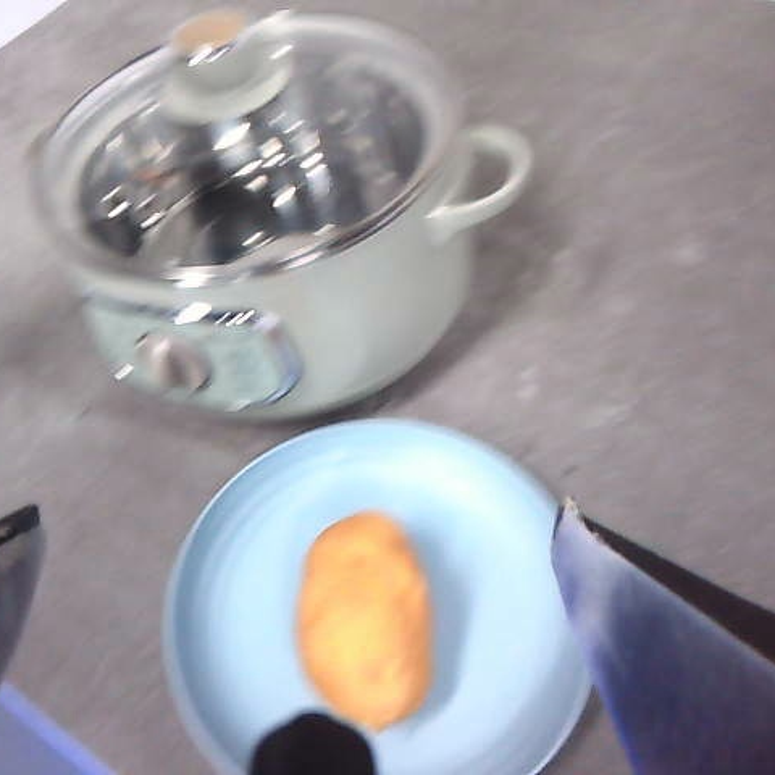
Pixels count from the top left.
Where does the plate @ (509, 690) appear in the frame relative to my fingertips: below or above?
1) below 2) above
1
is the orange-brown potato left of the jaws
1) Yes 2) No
2
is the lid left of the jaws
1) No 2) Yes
2
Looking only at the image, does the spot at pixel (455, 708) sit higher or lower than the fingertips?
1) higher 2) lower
2
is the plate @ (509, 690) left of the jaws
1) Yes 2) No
2
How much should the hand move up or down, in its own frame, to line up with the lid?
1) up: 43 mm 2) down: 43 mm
1
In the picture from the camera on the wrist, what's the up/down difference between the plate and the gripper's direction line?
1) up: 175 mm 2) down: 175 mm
2
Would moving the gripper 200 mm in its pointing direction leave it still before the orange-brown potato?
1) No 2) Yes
1
